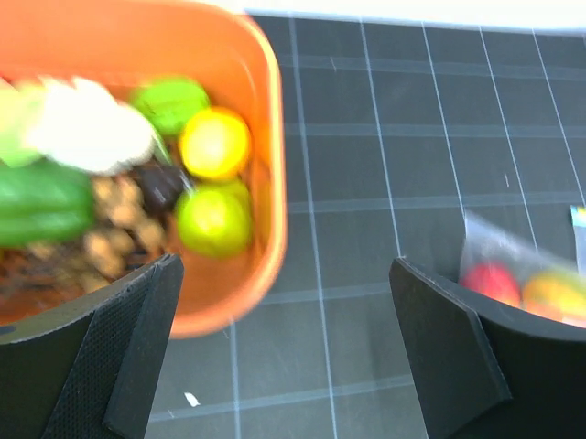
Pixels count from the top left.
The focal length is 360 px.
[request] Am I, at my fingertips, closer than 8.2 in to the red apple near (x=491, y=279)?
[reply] No.
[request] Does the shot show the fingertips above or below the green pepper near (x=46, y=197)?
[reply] The fingertips appear below the green pepper near (x=46, y=197) in the shot.
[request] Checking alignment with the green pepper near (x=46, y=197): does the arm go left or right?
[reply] Pretty sure it's left.
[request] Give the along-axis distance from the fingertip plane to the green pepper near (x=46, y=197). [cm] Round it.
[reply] Estimated 12 cm.
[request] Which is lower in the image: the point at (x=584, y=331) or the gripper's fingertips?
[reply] The point at (x=584, y=331) is lower in the image.
